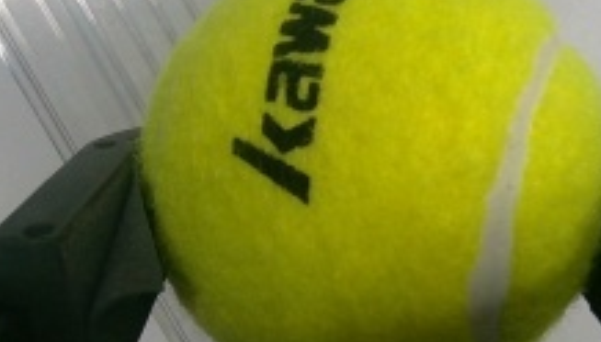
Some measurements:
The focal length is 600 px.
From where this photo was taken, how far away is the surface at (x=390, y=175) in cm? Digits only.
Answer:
7.0
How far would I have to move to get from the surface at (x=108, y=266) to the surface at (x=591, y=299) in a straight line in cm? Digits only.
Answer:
8.0
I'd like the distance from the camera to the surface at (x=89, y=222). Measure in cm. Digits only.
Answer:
8.1
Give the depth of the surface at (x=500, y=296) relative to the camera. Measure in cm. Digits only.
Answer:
7.4
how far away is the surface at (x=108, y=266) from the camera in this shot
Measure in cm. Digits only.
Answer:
8.5
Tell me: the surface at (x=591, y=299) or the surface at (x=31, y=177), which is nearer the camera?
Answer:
surface at (x=591, y=299)
